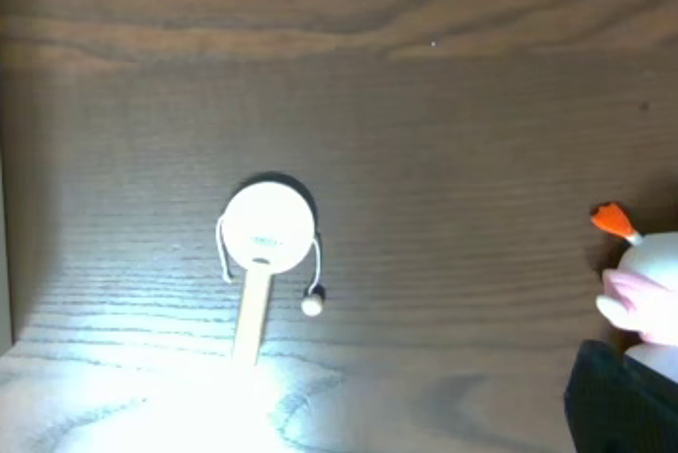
The white toy at (x=677, y=292) lies to the gripper's right.
The forward distance from the fingertips along the tool axis to the white toy at (x=677, y=292) is 17.1 centimeters.
